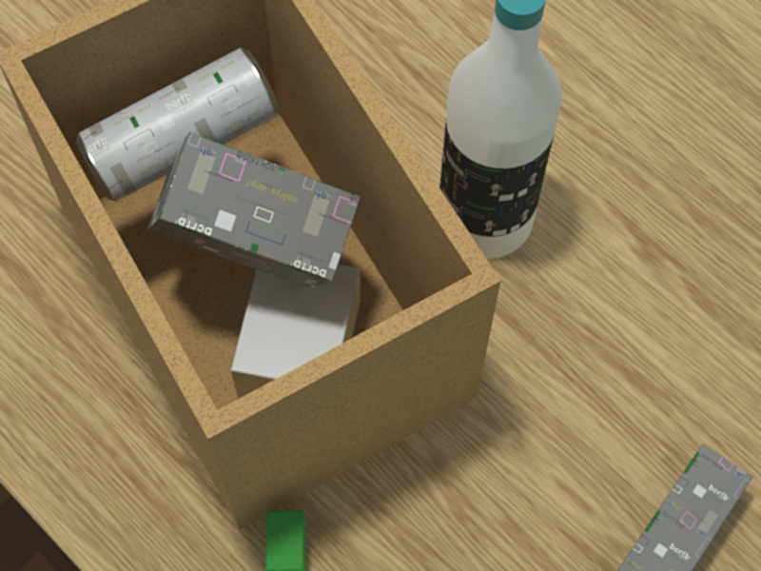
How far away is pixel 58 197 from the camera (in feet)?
3.68

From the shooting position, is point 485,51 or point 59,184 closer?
point 485,51

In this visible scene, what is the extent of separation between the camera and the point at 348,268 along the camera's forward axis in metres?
1.06

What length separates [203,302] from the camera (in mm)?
1117

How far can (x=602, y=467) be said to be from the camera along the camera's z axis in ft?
3.51

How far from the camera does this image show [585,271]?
3.713 ft

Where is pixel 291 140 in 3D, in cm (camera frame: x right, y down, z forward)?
(-7.1, -11.6, 117.2)

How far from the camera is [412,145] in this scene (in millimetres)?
1175

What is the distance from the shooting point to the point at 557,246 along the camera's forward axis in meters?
1.14

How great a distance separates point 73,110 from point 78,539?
0.30 meters

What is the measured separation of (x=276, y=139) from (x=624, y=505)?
396 mm

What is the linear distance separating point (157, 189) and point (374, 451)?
0.28 metres

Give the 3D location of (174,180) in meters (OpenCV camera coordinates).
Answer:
(-0.135, -0.069, 0.957)

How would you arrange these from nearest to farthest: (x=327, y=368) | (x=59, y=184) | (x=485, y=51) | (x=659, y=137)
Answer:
(x=327, y=368) < (x=485, y=51) < (x=59, y=184) < (x=659, y=137)

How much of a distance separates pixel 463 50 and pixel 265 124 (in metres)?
0.18

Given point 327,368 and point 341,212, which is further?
point 341,212

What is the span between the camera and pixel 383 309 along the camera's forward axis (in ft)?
3.66

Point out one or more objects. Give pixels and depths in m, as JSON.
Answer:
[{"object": "can", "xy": [169, 119], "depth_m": 0.986}]
